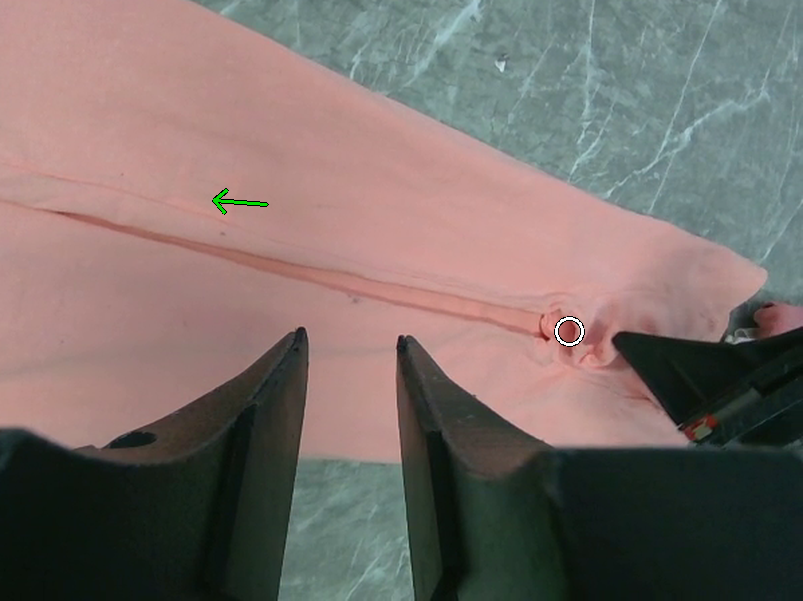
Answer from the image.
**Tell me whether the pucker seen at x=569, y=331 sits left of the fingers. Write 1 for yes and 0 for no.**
0

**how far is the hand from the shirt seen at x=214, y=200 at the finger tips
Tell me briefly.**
Around 15.6 cm to the shirt seen at x=214, y=200.

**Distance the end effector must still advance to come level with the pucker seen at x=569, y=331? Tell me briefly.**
16.0 cm in the pointing direction.

